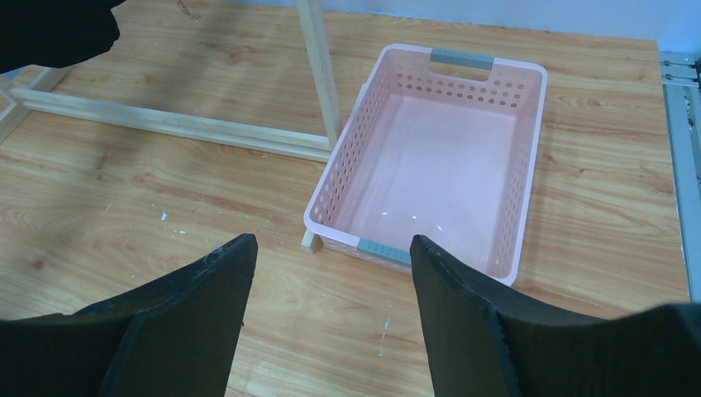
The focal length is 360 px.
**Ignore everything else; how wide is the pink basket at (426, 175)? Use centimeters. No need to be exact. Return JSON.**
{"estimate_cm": 21}

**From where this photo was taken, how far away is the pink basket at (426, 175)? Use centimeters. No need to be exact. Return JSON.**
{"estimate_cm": 47}

